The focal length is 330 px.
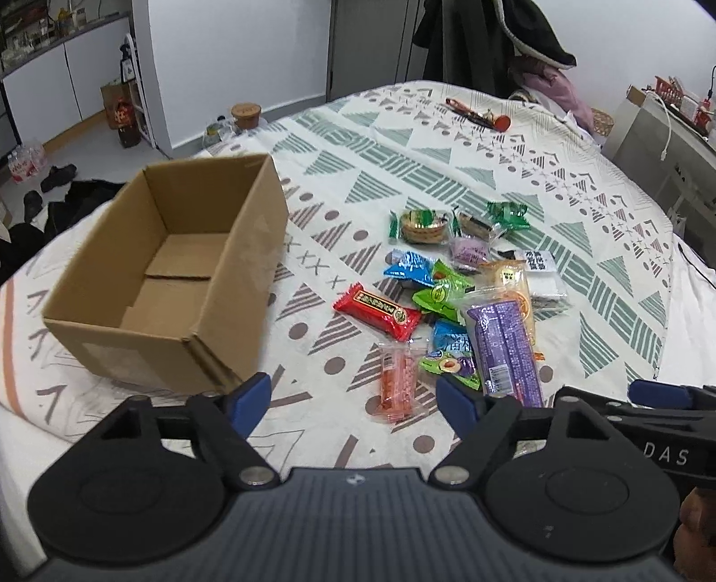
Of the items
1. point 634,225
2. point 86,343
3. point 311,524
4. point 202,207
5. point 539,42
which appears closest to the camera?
point 311,524

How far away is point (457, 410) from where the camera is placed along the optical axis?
0.11 metres

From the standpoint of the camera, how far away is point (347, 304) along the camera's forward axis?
0.29 m

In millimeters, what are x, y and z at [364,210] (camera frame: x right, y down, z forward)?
(12, -104, 386)

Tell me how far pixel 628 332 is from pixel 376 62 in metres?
1.55

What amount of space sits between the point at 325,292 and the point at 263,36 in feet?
4.80

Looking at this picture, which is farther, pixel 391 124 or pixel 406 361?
pixel 391 124

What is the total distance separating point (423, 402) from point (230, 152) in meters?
0.45

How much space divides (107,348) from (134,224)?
16.6 cm

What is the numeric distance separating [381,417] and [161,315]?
223 mm

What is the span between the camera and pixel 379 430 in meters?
0.22

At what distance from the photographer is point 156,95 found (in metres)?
1.00

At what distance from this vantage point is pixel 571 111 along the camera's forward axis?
2.245ft

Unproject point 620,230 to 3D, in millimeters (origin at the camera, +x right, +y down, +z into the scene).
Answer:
(445, -113, 416)

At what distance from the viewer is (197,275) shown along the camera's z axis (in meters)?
0.31

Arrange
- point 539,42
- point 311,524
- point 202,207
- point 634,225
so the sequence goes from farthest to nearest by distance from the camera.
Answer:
point 539,42 → point 634,225 → point 202,207 → point 311,524

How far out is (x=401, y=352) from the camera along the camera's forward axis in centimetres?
25.1

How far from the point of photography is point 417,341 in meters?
0.27

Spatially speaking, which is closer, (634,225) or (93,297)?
(93,297)

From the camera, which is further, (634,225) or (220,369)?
(634,225)

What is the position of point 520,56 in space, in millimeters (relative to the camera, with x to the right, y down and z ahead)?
(503, -732, 714)

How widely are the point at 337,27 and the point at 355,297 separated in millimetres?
1710

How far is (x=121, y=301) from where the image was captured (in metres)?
0.27
